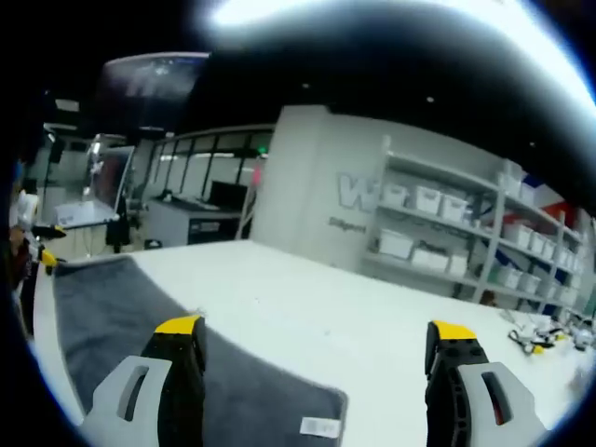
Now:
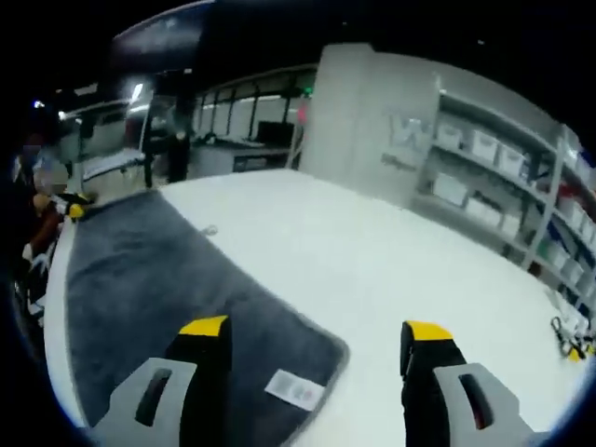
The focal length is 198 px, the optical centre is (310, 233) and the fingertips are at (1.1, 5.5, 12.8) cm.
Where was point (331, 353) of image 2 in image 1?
[335, 399]
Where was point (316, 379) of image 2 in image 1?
[331, 417]
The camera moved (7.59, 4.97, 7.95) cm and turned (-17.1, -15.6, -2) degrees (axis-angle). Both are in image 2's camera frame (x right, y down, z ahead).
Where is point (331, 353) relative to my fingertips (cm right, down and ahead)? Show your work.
Same point in image 1: (335, 399)
Lens distortion: large, but it mostly cancels out here
With the camera's turn undone = (335, 399) rotated by (17.1, 15.6, 2) degrees = (379, 325)
Disparity in x = 379 - 331 = 48 px
Pixels from centre = 379 - 310 = 69 px
Depth = (focal length * move right - pixels from centre * move ahead) / disparity = (198 * 7.59 - 69 * 7.95) / 48 = (1502.82 - 548.55) / 48 = 954.27 / 48 = 19.9 cm
Right of the camera ≈ 2.4 cm
Down from the camera ≈ 14.1 cm
From the fingertips = (right, down, depth) - fingertips = (2.4, 14.1, 19.9) - (1.1, 5.5, 12.8) = (1.3, 8.6, 7.1) cm
Between the fingers? no
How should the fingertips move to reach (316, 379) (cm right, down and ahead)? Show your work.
Same point in image 1: (331, 417)
Lens distortion: large, but it mostly cancels out here
With the camera's turn undone = (331, 417) rotated by (17.1, 15.6, 2) degrees = (374, 337)
Disparity in x = 374 - 316 = 58 px
Pixels from centre = 374 - 310 = 64 px
Depth = (focal length * move right - pixels from centre * move ahead) / disparity = (198 * 7.59 - 64 * 7.95) / 58 = (1502.82 - 508.8) / 58 = 994.02 / 58 = 17.1 cm
Right of the camera ≈ 0.6 cm
Down from the camera ≈ 15.8 cm
From the fingertips = (right, down, depth) - fingertips = (0.6, 15.8, 17.1) - (1.1, 5.5, 12.8) = (-0.5, 10.3, 4.3) cm
Between the fingers? no
